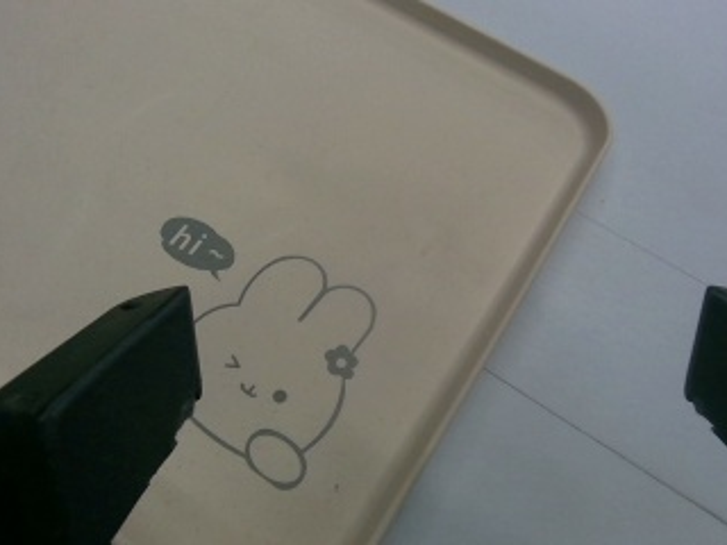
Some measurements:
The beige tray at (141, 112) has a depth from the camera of 23 centimetres.
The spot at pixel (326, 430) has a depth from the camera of 16 centimetres.
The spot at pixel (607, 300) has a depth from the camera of 20 centimetres.
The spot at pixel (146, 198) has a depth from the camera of 20 centimetres.
